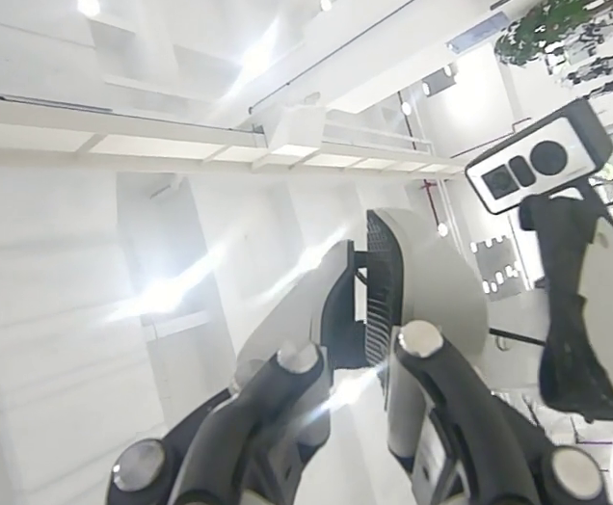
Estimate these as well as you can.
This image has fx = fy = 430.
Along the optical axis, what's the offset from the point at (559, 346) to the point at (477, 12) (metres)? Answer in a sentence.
The extra depth of the point at (477, 12) over the point at (559, 346) is 4.37 m.
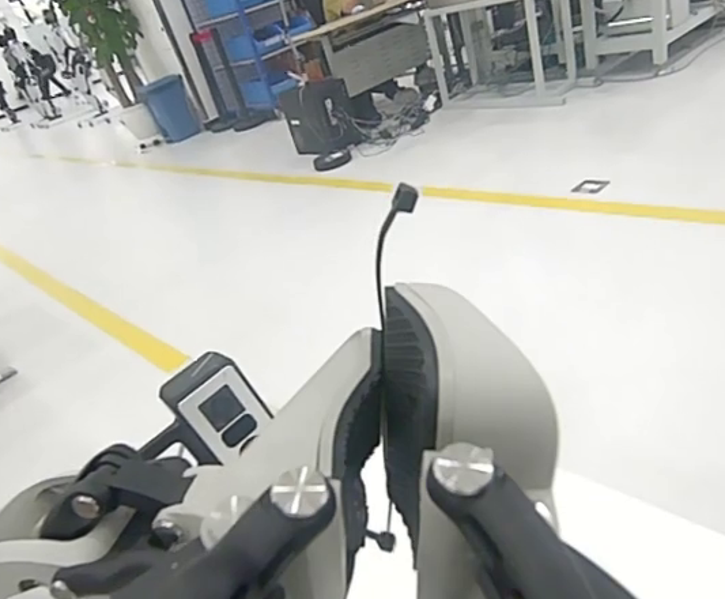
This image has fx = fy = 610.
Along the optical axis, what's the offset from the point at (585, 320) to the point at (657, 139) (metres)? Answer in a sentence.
The extra depth of the point at (657, 139) over the point at (585, 320) is 0.92 m.
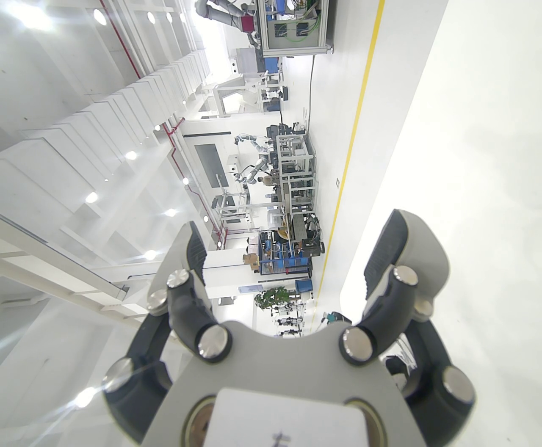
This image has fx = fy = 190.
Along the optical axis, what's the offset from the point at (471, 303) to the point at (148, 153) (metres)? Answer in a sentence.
The extra depth of the point at (148, 153) over the point at (471, 303) is 5.04 m.
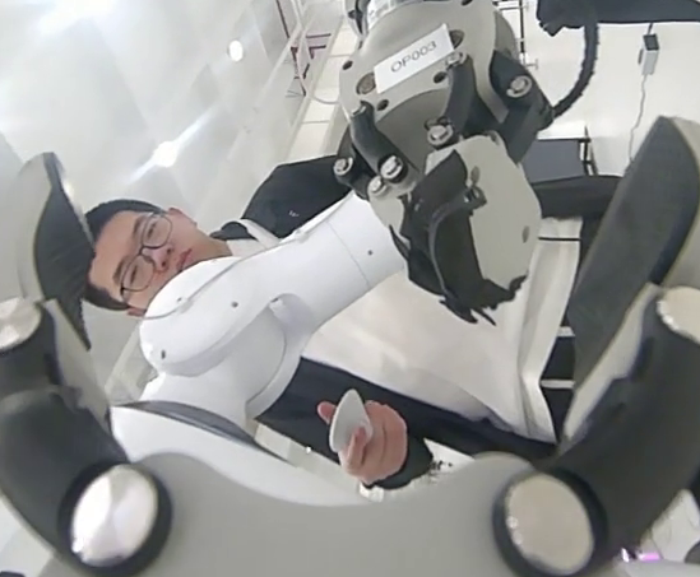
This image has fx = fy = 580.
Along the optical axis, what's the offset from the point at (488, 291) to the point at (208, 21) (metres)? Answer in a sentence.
The extra depth of the point at (208, 21) over the point at (488, 291) is 5.41 m.
